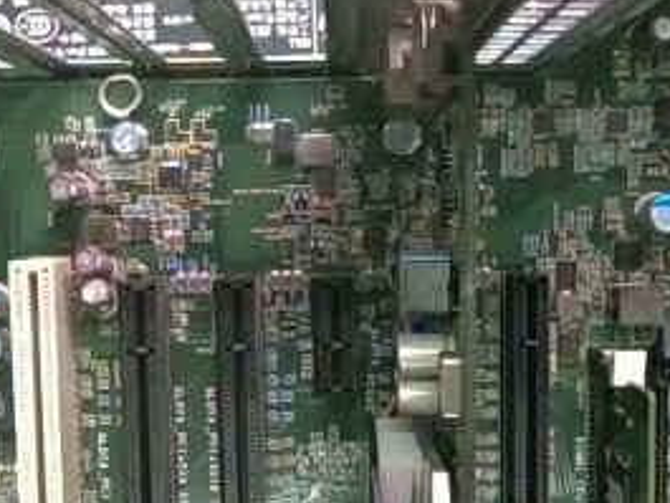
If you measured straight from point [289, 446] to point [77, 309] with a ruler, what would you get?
2.1 inches.
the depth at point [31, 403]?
8.1 inches.
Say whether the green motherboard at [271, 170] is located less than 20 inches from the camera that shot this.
Yes.
